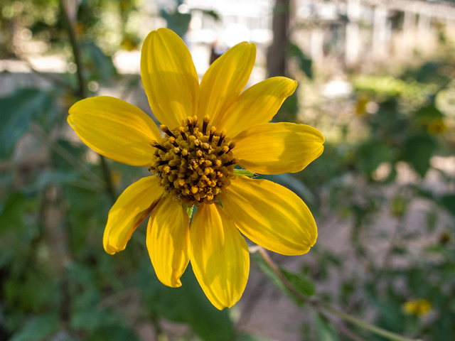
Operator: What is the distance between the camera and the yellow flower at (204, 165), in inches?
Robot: around 4.5 inches
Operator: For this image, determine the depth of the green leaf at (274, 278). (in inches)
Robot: around 4.8 inches
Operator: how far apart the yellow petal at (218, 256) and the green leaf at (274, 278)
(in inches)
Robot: around 0.9 inches
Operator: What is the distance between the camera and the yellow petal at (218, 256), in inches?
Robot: around 4.2 inches
